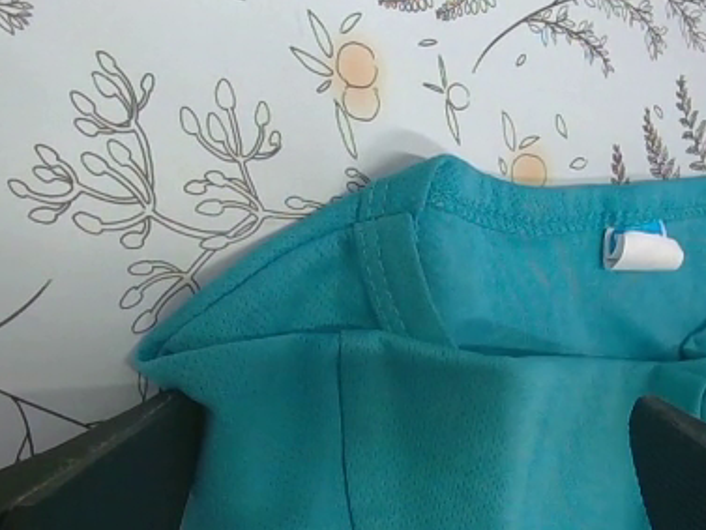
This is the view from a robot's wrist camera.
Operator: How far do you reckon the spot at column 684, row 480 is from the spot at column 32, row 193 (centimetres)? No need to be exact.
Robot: It's about 12 cm.
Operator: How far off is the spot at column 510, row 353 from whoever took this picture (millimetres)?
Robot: About 188 mm from the camera.
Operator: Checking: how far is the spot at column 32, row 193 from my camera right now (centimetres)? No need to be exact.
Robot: Maybe 14 cm.
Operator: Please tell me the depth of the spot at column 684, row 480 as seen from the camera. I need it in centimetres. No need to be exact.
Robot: Its depth is about 11 cm.
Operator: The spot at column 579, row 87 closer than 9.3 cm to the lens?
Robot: No.
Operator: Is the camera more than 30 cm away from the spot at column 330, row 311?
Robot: No.
